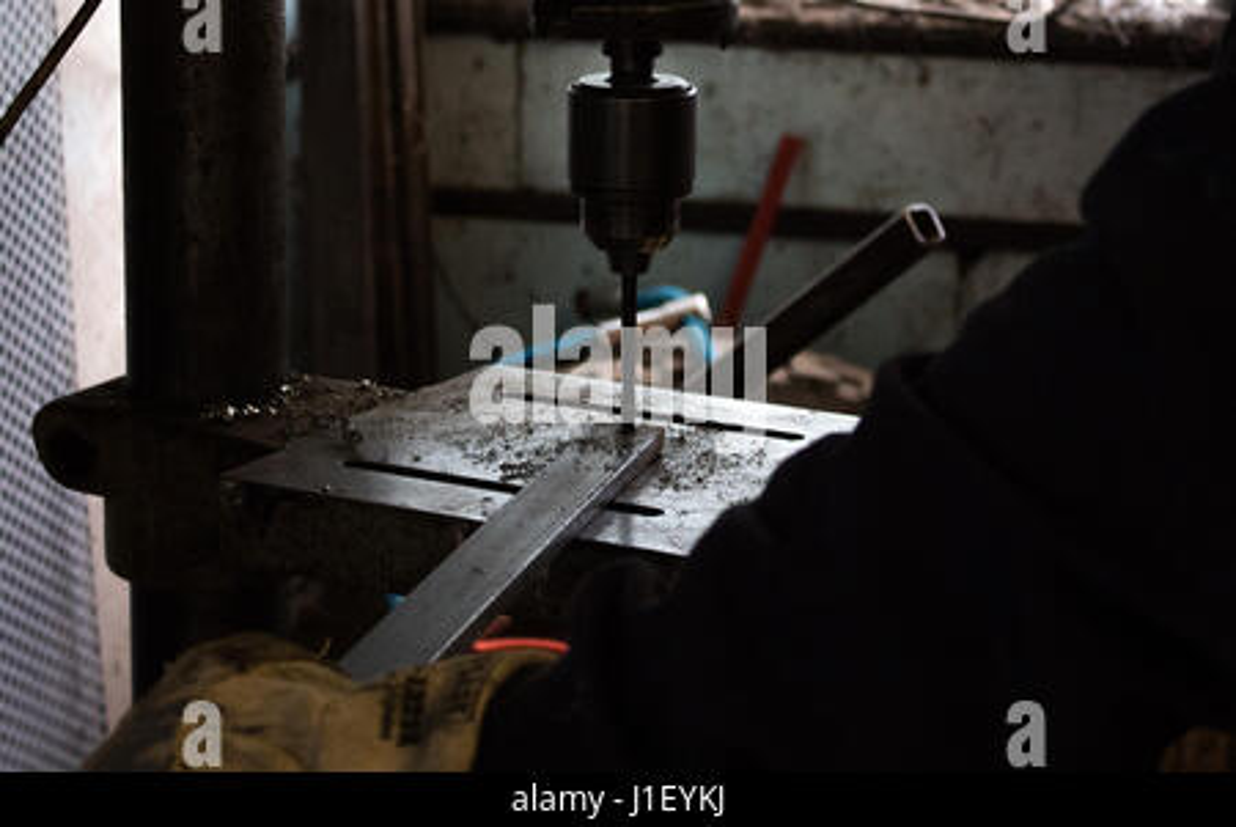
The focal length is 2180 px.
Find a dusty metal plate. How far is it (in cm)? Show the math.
Pixel: (509, 457)
Endpoints: (229, 479), (850, 429)
Size in the image = sqrt((850 - 229)**2 + (479 - 429)**2) = 623 px
Physical size ~ 34.8 cm
Depth = focal length * physical size / size in the image = 2180 * 34.8 / 623 = 121.8 cm
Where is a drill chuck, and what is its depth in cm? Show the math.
Pixel: (633, 155)
Endpoints: (630, 48), (630, 273)
Size in the image = 273 - 48 = 225 px
Physical size ~ 11.6 cm
Depth = focal length * physical size / size in the image = 2180 * 11.6 / 225 = 112.4 cm
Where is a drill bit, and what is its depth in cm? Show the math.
Pixel: (630, 344)
Endpoints: (630, 429), (633, 270)
Size in the image = sqrt((633 - 630)**2 + (429 - 270)**2) = 159 px
Physical size ~ 8.8 cm
Depth = focal length * physical size / size in the image = 2180 * 8.8 / 159 = 120.7 cm
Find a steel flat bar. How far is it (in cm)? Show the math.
Pixel: (504, 553)
Endpoints: (358, 680), (657, 429)
Size in the image = sqrt((657 - 358)**2 + (680 - 429)**2) = 390 px
Physical size ~ 19.2 cm
Depth = focal length * physical size / size in the image = 2180 * 19.2 / 390 = 107.3 cm
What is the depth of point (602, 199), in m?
1.135
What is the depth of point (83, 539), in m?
1.699
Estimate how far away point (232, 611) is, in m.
1.255
